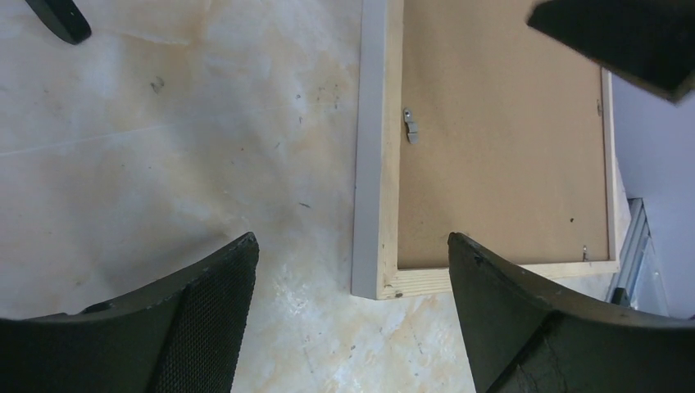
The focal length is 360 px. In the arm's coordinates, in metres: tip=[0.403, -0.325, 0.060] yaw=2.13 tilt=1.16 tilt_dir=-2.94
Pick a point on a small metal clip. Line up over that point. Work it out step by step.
Small metal clip: pixel (411, 123)
Where the gripper would land: (303, 244)
Gap right in the picture ≈ 0.068 m
Gap up in the picture ≈ 0.077 m
Picture right, in the arm's axes = (cos(yaw), sin(yaw)) = (cos(2.13), sin(2.13)) = (-0.531, 0.848)
Picture up, in the arm's axes = (-sin(yaw), cos(yaw)) = (-0.848, -0.531)
Move = gap right × picture right + gap up × picture up = 0.068 × (-0.531, 0.848) + 0.077 × (-0.848, -0.531) = (-0.101, 0.017) m
New position = tip + move = (0.403, -0.325) + (-0.101, 0.017) = (0.302, -0.308) m
Length of the move = √((-0.101)² + 0.017²) = 0.102 m
Already lined up (within 0.02 m)? 0.102 ≥ 0.02, so no
